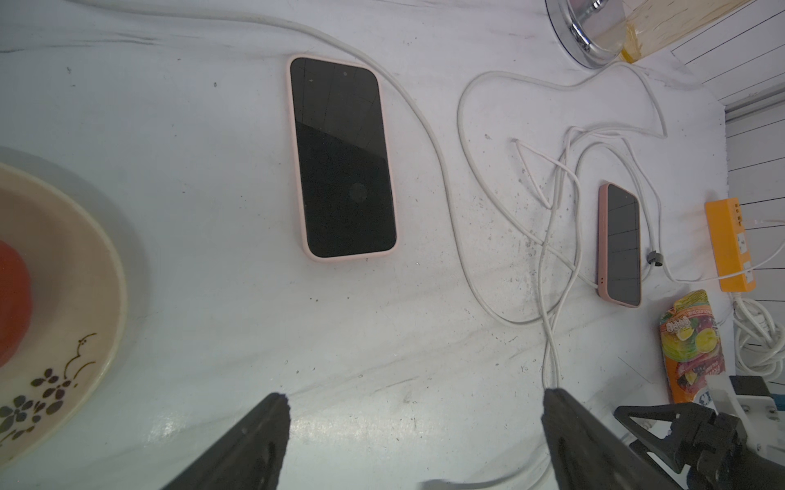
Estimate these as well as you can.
Determine the left-right offset of the pink-cased phone seen at column 290, row 97 from the fingertips.
Answer:
0.083 m to the left
on the wrist cam picture how far up or down is the pink-cased phone seen at column 290, row 97 from where the fingers aim
Answer:
0.087 m up
